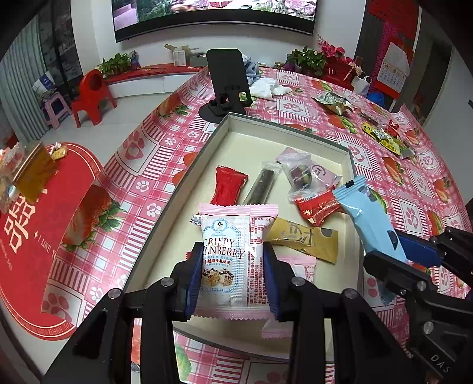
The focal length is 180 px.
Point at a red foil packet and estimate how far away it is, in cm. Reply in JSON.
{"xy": [314, 209], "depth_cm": 19.5}
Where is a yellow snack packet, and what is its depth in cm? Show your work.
Position in the image: (317, 242)
Opposite edges: (299, 251), (307, 226)
Span in the image = √((307 − 299)² + (251 − 226)²) = 26 px
True span ≈ 2.7 cm
Depth = focal length × true span / span in the image = 180 × 2.7 / 26 = 18.7 cm
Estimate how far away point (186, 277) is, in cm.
8.2
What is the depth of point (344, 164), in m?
0.25
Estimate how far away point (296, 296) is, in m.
0.07
